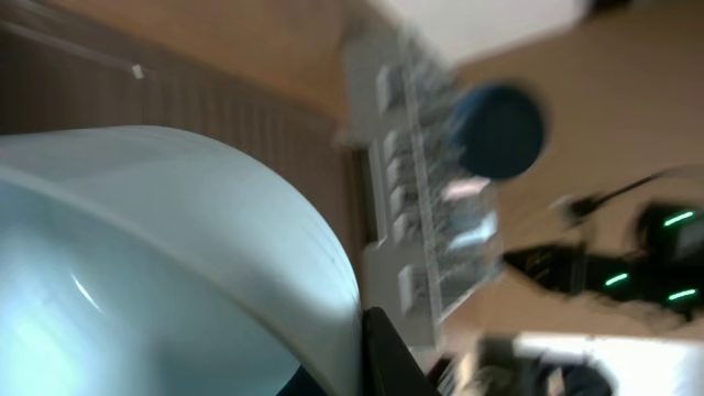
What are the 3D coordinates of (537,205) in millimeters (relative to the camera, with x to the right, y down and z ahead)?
(500, 18, 976)

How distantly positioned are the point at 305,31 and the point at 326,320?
468 mm

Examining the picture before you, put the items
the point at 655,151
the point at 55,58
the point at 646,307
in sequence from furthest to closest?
the point at 655,151 > the point at 646,307 > the point at 55,58

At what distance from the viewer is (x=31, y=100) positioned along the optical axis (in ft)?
0.695

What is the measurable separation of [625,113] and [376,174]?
0.743m

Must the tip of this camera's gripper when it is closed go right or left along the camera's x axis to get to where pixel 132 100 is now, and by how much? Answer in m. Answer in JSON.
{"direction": "left", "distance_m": 0.164}

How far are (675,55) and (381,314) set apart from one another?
109.1 cm

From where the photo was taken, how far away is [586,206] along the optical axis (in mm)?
458

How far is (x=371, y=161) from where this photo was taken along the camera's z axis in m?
0.515

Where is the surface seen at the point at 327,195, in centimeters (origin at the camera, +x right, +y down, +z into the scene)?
(-3.5, -0.4, 45.9)

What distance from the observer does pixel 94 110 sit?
240 mm

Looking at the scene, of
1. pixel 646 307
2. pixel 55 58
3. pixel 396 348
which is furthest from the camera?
pixel 646 307

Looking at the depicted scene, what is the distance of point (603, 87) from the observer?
88.4 centimetres

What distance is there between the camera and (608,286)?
0.419m

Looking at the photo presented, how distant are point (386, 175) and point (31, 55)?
0.379m

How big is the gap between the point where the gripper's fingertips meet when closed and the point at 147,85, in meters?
0.269

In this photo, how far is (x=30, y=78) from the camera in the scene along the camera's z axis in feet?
0.698

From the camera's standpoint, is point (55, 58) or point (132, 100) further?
point (132, 100)

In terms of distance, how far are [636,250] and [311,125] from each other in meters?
0.412

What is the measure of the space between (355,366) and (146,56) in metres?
0.298

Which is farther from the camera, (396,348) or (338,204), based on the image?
(338,204)

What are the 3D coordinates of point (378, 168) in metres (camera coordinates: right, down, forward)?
(0.034, -0.042, 0.508)

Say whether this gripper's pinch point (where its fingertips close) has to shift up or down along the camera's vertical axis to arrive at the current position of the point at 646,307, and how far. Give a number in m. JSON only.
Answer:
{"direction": "down", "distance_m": 0.091}

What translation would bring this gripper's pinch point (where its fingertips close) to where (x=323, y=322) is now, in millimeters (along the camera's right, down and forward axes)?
(-5, -9, -23)

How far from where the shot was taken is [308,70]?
463 millimetres

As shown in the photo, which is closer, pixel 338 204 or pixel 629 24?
pixel 338 204

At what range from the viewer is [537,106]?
0.651 metres
